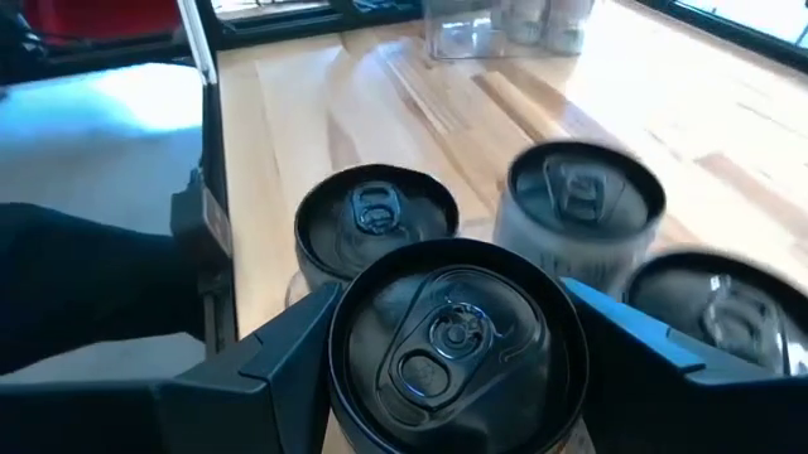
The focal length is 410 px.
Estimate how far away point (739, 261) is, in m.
0.12
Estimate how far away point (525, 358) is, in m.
0.09
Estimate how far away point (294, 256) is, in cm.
33.4
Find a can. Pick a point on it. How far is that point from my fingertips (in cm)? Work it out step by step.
Where the fingertips would meet: at (451, 296), depth ≈ 10.9 cm
Can: at (582, 202), depth ≈ 13.9 cm
Ahead = object depth - fingertip depth = 13.9 - 10.9 = 3.0 cm
Right of the fingertips ≈ 4.7 cm
Down from the fingertips ≈ -2.7 cm
Distance = sqrt(ahead^2 + right^2 + down^2) = sqrt(3.0^2 + 4.7^2 + (-2.7)^2) = 6.2 cm
